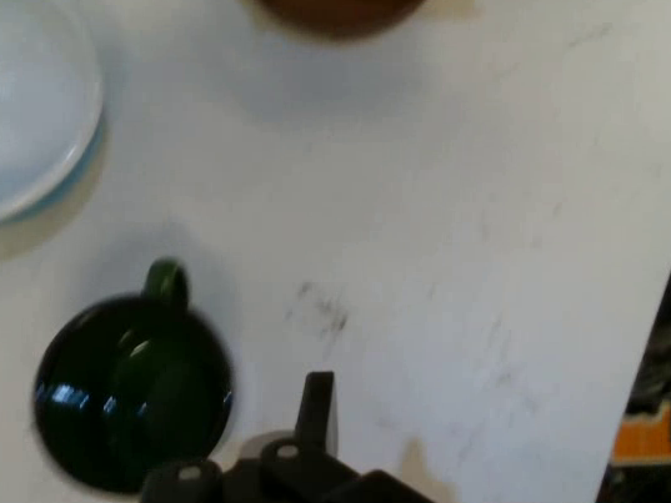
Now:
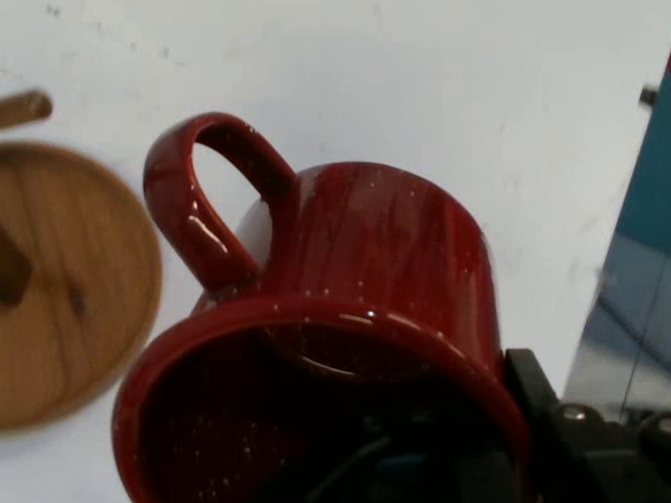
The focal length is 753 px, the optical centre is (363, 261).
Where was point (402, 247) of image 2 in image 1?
out of view
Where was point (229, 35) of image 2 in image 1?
out of view
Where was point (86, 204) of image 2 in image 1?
out of view
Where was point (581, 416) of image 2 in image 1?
on the gripper
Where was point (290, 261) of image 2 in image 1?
out of view
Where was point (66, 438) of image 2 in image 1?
[394, 40]
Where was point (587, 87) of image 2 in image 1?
out of view
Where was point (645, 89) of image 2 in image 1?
out of view
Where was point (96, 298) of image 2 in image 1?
out of view
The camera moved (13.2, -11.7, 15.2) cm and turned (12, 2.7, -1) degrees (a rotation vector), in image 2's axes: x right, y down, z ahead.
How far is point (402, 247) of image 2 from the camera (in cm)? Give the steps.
Same point in image 1: out of view, so can't triangulate
Depth ≈ 15.4 cm
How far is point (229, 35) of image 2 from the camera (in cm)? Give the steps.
Same point in image 1: out of view, so can't triangulate
Depth ≈ 44.6 cm
